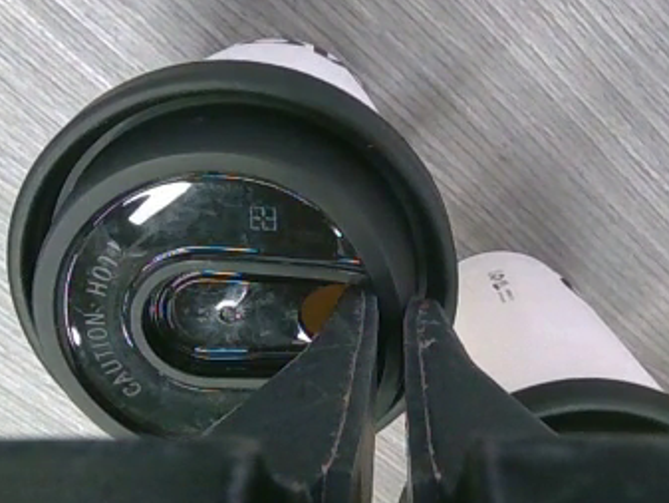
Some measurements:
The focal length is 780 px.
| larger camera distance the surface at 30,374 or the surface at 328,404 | The surface at 30,374 |
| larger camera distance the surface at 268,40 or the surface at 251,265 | The surface at 268,40 |
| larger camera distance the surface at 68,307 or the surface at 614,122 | The surface at 614,122 |
